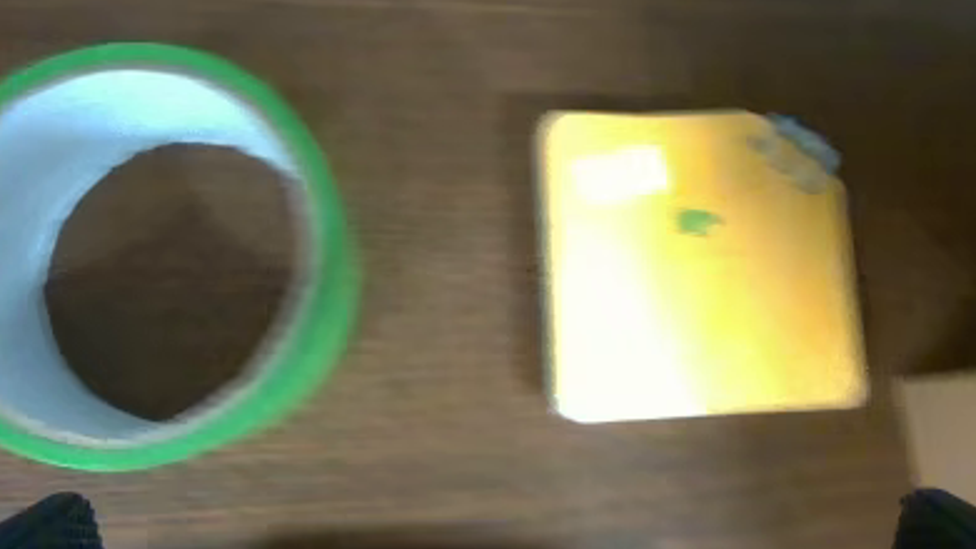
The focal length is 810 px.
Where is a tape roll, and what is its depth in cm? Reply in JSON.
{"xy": [111, 103], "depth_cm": 18.7}
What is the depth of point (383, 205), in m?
0.224
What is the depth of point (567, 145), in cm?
21.7
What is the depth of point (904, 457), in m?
0.224
